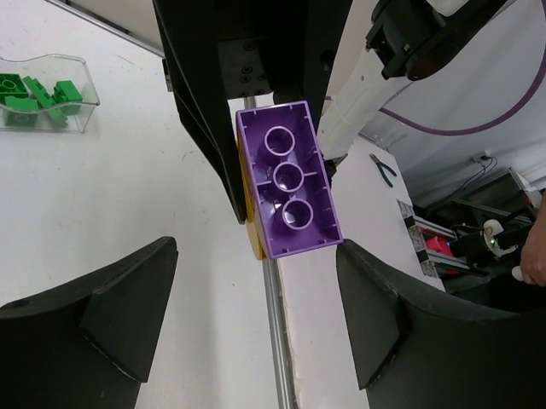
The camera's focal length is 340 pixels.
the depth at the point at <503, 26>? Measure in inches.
32.2 inches.
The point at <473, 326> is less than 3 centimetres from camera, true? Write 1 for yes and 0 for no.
0
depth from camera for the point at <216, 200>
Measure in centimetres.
56.3 centimetres.
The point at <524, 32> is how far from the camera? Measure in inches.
33.3 inches.
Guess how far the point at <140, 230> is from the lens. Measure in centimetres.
45.2 centimetres.
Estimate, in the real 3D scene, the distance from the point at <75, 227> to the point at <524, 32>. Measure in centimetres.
109.6 centimetres.
